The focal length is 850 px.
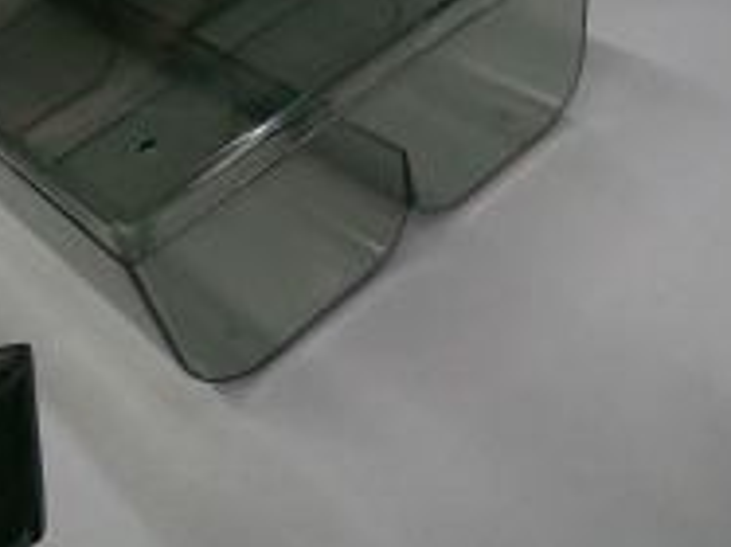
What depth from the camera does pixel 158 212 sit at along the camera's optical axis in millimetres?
143

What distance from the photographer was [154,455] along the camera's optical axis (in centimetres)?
16.5

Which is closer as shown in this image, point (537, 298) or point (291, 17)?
point (537, 298)

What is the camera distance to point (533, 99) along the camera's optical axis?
0.656ft

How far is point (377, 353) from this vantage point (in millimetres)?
174

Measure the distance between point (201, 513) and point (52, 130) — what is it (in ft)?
0.39

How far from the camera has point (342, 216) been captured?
0.18 metres

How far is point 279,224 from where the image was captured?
166 mm

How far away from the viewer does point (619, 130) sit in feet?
0.69

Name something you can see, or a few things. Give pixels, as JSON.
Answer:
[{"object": "box", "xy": [216, 76]}]

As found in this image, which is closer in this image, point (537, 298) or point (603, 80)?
point (537, 298)

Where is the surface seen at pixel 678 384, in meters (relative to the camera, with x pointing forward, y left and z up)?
(0.159, -0.059, -0.021)

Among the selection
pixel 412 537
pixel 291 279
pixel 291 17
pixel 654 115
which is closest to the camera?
pixel 412 537

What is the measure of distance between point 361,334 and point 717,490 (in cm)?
7.4

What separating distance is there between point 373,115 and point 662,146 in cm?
7.7

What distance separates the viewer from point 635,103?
21.6 centimetres

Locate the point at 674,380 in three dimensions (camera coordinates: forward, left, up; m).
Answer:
(0.159, -0.058, -0.020)

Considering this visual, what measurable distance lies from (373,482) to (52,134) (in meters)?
0.13
